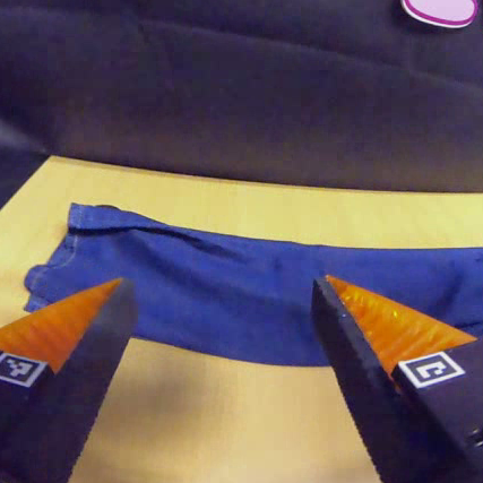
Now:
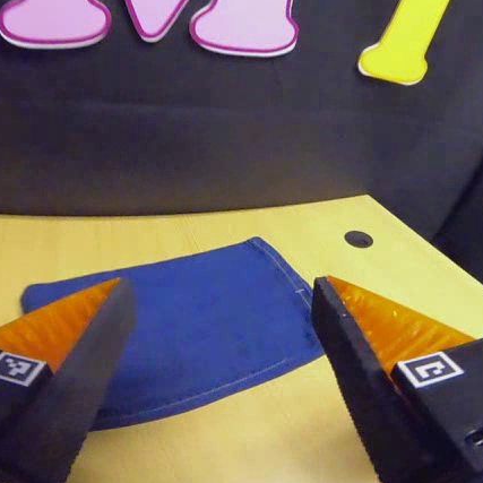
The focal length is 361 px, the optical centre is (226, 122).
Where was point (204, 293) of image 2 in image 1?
out of view
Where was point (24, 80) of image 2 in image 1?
[402, 48]
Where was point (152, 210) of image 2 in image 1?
[427, 188]
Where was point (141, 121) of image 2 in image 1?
[463, 102]
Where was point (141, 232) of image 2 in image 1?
[417, 208]
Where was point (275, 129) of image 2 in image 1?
out of view
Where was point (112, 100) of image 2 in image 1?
[451, 80]
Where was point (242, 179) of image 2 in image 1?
out of view
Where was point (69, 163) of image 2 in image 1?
[390, 135]
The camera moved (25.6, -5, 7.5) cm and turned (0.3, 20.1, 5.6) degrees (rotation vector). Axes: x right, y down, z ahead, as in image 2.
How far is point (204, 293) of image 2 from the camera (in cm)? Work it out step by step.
In image 1: out of view, so can't triangulate
Depth ≈ 40.2 cm
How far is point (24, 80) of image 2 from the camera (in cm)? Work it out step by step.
In image 1: (402, 48)
Lens distortion: too large to triangulate
Depth ≈ 34.4 cm
